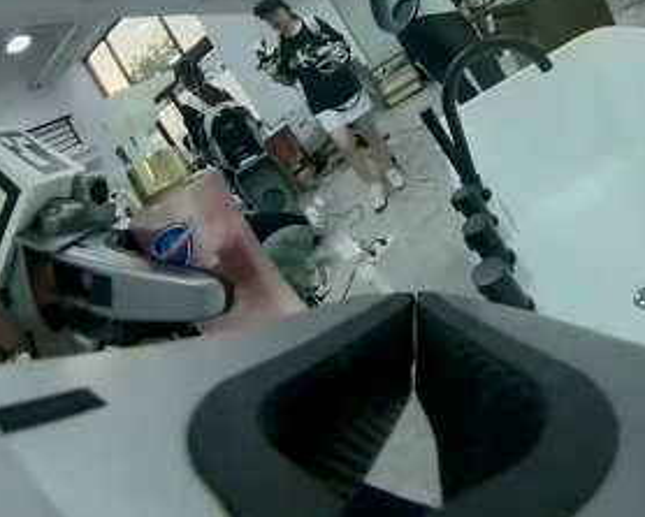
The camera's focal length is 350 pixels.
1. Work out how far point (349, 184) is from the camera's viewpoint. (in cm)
313.7
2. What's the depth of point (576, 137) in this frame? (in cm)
96.1
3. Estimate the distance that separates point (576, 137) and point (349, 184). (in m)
2.289
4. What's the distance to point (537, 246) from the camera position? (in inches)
40.4
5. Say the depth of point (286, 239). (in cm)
198.2
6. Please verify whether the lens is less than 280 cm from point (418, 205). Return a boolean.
true
